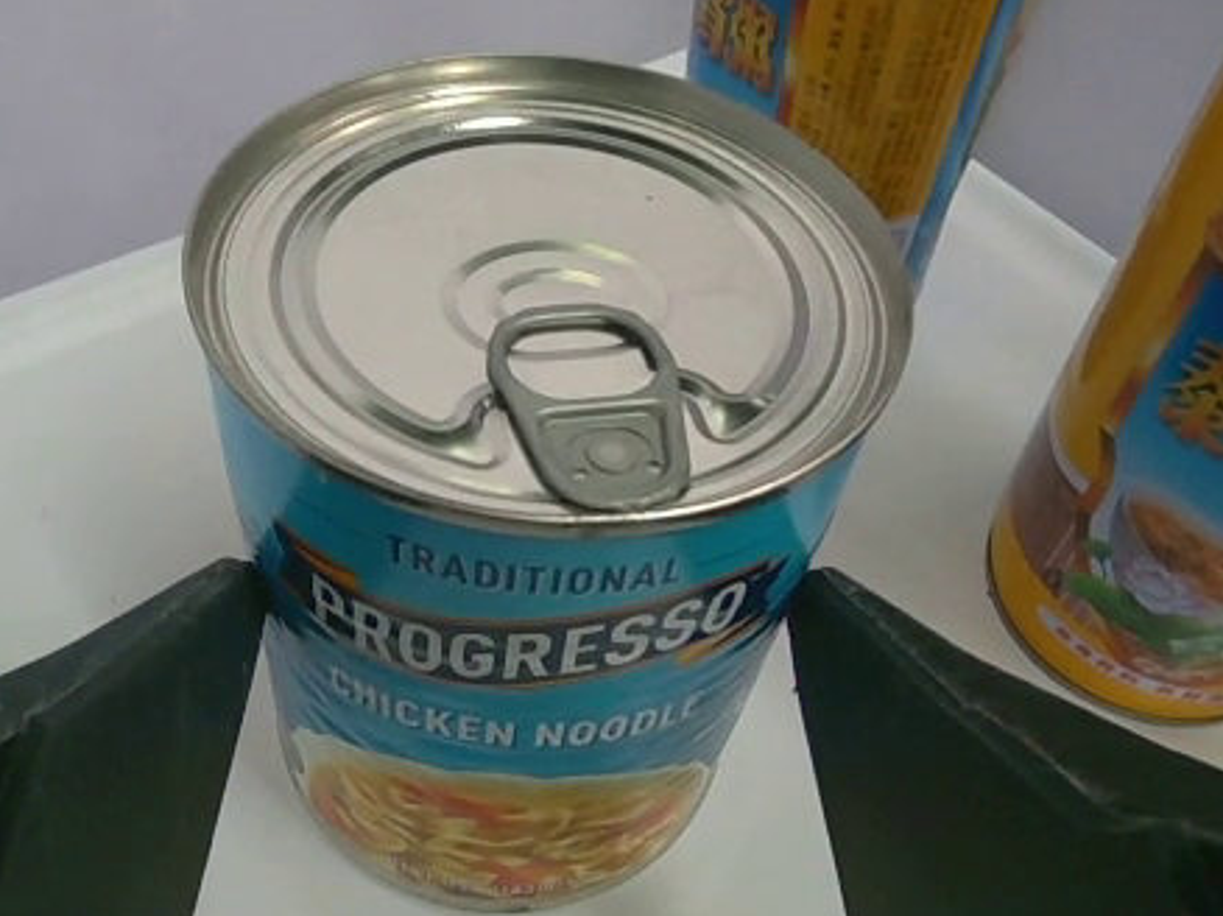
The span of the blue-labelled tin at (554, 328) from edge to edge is 8cm.
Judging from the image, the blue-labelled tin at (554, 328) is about 12cm long.
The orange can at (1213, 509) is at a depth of 17cm.
